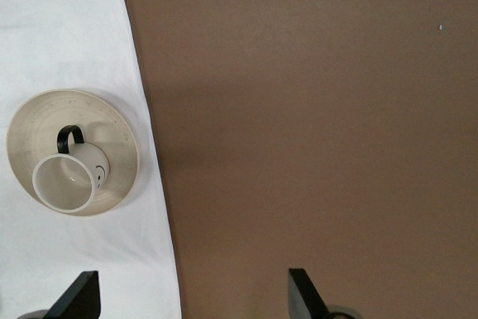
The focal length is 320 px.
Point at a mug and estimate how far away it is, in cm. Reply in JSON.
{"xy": [67, 178], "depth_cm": 57.8}
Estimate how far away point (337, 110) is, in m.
0.53
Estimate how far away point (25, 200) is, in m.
0.60
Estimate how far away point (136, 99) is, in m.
0.54
